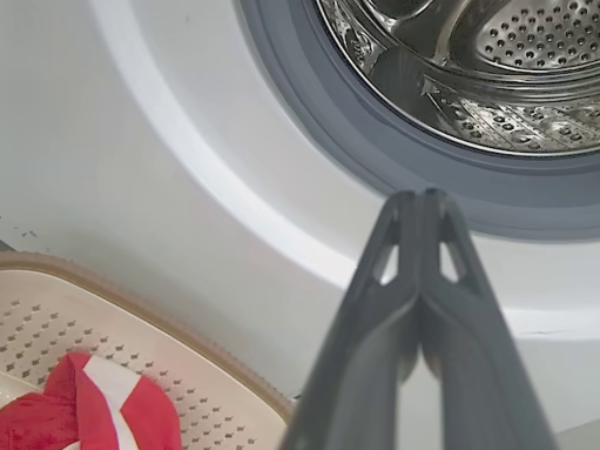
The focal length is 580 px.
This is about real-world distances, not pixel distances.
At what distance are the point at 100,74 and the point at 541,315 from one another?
34.1 cm

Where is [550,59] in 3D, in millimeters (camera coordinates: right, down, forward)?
(308, -207, 670)

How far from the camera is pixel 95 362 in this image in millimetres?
487

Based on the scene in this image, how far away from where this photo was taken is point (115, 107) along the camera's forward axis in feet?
1.318

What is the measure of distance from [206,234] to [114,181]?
73 millimetres

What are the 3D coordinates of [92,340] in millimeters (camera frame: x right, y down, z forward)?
(-149, 83, 478)

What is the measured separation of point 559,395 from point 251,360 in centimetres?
26.7

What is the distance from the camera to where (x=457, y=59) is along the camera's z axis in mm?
703

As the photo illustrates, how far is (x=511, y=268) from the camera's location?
402 millimetres

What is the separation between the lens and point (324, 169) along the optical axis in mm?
403

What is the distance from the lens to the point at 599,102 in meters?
0.628

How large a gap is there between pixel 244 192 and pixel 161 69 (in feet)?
0.326

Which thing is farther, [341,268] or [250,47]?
[341,268]

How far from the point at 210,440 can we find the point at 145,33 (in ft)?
1.067

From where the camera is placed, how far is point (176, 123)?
1.337 feet

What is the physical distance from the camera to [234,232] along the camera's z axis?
0.442 m

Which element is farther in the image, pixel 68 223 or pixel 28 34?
pixel 68 223

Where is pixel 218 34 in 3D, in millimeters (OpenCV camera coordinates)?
(-49, -116, 362)

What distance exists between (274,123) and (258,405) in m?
0.226

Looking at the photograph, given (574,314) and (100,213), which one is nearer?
(574,314)

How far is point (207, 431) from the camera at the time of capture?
0.513 metres
